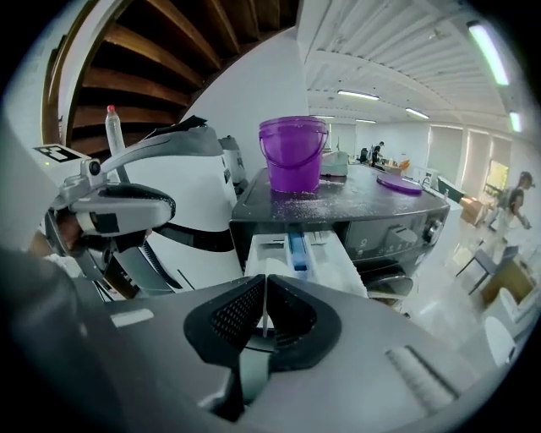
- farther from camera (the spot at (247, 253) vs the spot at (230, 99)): the spot at (230, 99)
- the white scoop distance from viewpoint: white scoop not visible
